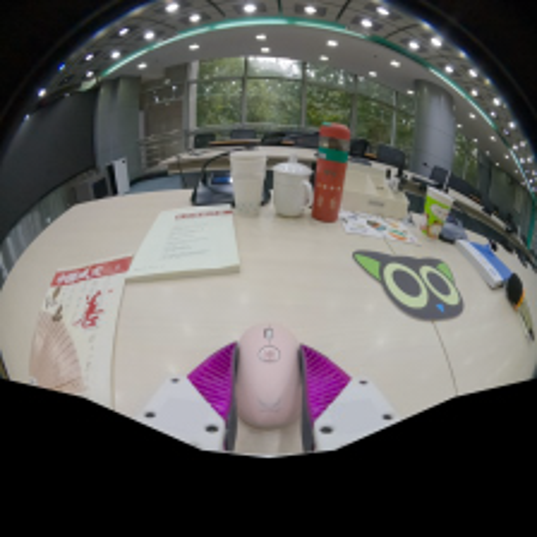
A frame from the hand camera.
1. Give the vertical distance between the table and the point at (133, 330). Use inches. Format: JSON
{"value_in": 0.0}
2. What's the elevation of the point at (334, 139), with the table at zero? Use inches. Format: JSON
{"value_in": 7.4}
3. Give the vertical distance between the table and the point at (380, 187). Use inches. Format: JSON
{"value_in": 2.8}
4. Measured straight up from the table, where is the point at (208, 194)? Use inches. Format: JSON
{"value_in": 1.2}
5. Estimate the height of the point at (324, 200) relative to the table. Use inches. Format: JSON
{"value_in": 2.0}
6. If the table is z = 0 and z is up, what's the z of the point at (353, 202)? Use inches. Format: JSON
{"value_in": 1.1}
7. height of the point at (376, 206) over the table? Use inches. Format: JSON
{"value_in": 1.1}
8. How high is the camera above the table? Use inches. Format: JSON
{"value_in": 7.5}
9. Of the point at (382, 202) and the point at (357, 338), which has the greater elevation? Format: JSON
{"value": "point at (382, 202)"}
